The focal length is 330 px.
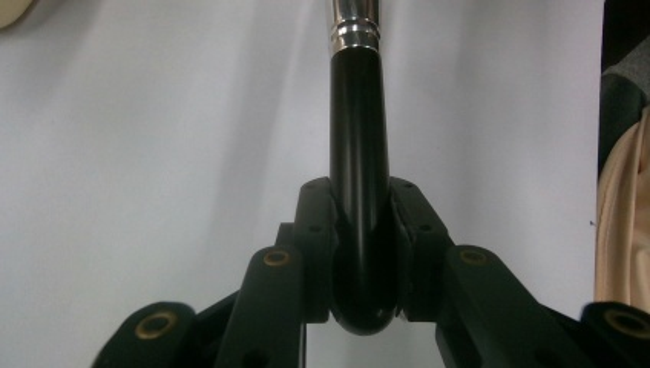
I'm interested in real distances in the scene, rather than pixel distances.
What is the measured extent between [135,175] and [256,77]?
0.249ft

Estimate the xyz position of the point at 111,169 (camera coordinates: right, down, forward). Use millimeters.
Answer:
(-99, -7, 152)

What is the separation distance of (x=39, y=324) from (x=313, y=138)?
0.456ft

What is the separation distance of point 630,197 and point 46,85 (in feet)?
1.108

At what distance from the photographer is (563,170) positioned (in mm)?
176

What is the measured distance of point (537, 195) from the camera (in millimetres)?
170

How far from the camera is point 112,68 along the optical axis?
166mm

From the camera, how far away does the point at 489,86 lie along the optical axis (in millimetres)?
186

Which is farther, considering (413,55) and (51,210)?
(413,55)

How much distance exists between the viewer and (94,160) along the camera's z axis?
6.01 inches

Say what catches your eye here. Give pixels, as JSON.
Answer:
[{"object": "black handle", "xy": [357, 177]}]

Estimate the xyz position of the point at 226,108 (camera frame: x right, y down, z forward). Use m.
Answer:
(-0.050, -0.038, 0.166)

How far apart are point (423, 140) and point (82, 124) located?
0.167 meters

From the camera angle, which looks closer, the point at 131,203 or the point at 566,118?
the point at 131,203

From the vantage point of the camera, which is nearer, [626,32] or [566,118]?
[566,118]

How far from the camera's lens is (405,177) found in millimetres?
167

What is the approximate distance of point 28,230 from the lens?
14.2cm

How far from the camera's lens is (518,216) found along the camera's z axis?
166mm
